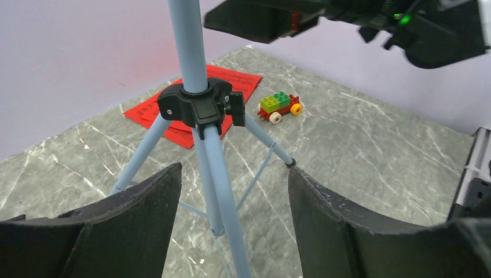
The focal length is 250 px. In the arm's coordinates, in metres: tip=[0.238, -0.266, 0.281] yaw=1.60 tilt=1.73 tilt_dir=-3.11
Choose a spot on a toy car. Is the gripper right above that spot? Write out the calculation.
Toy car: pixel (280, 104)
Spot straight below the gripper: (236, 234)
Offset right in the picture ≈ 0.086 m
Offset up in the picture ≈ 0.389 m
Picture right, in the arm's axes = (cos(yaw), sin(yaw)) = (cos(1.60), sin(1.60)) = (-0.029, 1.000)
Picture up, in the arm's axes = (-sin(yaw), cos(yaw)) = (-1.000, -0.029)
Move = offset right × picture right + offset up × picture up = 0.086 × (-0.029, 1.000) + 0.389 × (-1.000, -0.029) = (-0.391, 0.075) m
Target = tip + move = (0.238, -0.266) + (-0.391, 0.075) = (-0.153, -0.191) m
Distance to move = √((-0.391)² + 0.075²) = 0.398 m
Lined up (within 0.02 m)? 0.398 ≥ 0.02, so no
